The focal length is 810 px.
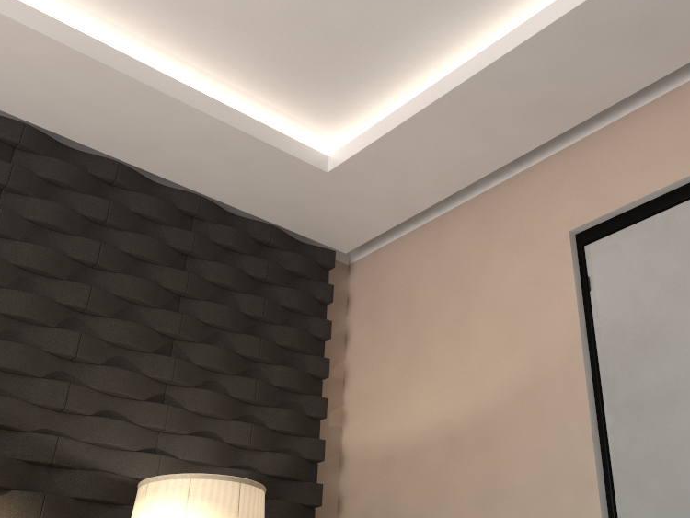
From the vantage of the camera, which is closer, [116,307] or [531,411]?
[531,411]

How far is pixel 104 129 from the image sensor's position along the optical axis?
3478mm

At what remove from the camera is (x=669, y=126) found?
2.99 metres

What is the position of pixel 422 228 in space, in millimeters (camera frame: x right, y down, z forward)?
(390, -152, 4052)

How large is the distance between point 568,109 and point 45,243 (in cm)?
215

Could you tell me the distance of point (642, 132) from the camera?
3093mm

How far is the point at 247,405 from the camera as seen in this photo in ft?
12.2

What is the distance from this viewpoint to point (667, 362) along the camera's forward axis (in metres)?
2.76

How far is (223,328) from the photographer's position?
12.3 ft

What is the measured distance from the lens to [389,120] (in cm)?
341

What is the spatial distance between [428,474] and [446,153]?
138 cm

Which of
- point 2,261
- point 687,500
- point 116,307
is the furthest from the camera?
point 116,307

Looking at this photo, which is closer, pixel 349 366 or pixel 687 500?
pixel 687 500

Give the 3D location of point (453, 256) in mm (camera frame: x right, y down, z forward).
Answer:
(509, -12, 3796)

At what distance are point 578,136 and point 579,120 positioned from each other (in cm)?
15

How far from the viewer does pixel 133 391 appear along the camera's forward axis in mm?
3361

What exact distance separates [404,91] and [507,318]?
3.48 ft

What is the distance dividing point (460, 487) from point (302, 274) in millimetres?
1372

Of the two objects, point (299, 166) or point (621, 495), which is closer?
point (621, 495)

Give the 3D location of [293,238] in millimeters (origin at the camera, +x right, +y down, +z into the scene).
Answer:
(-256, -106, 4214)

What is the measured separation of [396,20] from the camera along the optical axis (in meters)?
3.06

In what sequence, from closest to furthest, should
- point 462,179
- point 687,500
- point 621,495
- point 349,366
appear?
1. point 687,500
2. point 621,495
3. point 462,179
4. point 349,366

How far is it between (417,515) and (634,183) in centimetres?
165
